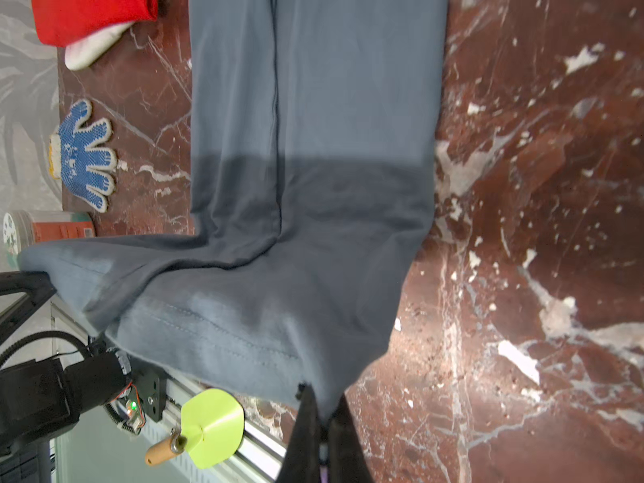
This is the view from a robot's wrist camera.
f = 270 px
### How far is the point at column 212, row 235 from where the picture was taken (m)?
0.266 m

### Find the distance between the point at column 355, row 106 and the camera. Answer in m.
0.197 m

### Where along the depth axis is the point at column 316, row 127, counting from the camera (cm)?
21.3 cm

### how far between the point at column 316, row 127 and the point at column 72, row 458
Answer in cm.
82.5 cm

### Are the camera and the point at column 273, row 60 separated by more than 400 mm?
No

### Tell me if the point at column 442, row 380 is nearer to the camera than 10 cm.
No

